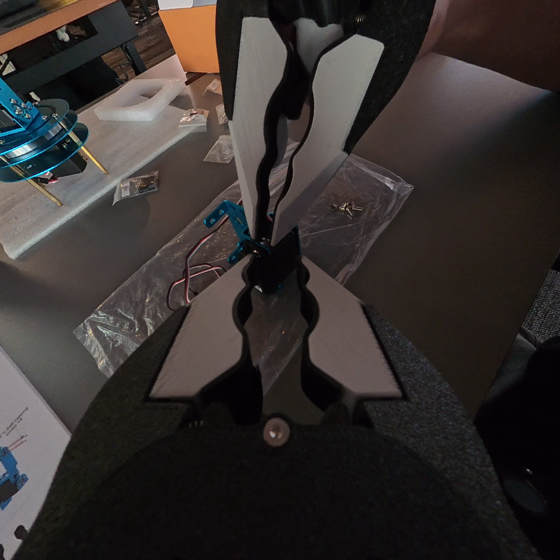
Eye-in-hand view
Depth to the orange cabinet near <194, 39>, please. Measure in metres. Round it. roughly 0.41 m
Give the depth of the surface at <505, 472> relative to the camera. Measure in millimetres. roughly 168 mm
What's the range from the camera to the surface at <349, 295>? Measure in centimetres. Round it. roughly 10 cm
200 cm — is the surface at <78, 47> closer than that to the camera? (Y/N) Y
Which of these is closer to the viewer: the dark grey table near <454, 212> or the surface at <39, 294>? the dark grey table near <454, 212>
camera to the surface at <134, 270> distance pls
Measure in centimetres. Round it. roughly 24 cm
